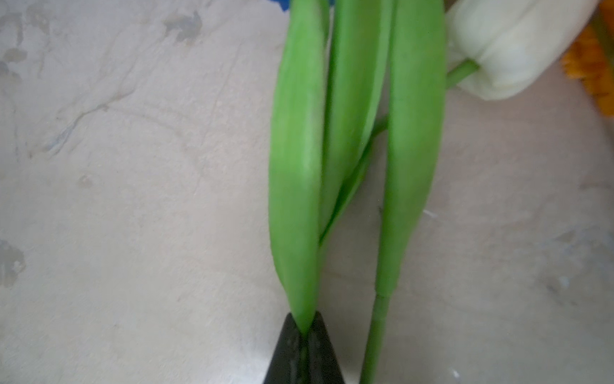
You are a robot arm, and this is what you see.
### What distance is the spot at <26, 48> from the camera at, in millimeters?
146 millimeters

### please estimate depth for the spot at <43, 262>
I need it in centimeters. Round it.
13 centimeters

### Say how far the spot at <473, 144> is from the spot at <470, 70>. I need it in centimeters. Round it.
3 centimeters

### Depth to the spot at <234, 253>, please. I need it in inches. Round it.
4 inches

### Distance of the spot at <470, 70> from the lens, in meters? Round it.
0.08 meters

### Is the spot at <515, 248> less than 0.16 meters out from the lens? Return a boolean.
True

